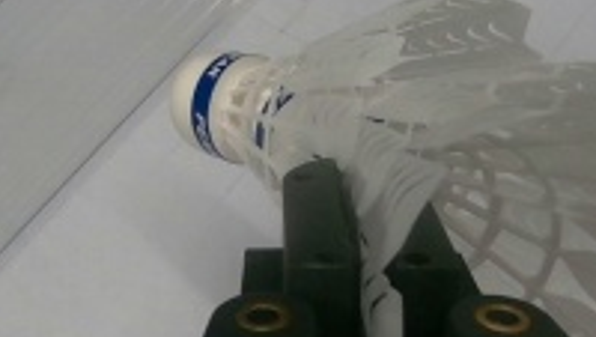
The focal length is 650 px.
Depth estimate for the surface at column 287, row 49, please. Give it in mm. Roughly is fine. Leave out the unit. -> 248
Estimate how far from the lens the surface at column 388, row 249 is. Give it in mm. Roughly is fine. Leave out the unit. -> 90
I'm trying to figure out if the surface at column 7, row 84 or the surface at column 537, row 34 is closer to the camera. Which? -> surface at column 537, row 34
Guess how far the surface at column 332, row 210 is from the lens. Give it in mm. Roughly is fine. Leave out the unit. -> 97
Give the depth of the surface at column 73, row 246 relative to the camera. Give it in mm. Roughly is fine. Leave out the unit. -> 231
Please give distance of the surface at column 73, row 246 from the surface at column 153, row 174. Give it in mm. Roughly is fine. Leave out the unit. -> 38
